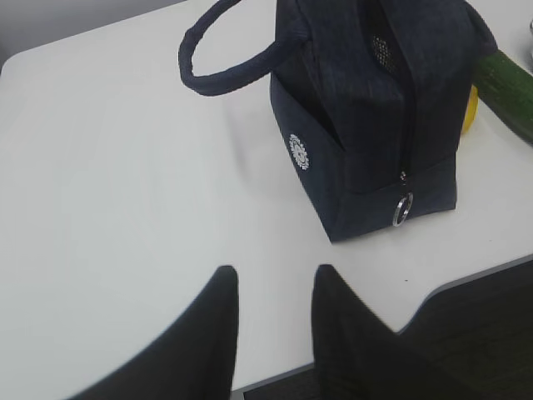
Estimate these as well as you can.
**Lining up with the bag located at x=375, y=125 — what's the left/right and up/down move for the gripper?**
2.7 inches to the right, 0.5 inches up

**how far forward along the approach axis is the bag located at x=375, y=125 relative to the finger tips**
6.8 inches

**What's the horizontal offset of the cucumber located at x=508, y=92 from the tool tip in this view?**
9.5 inches to the right

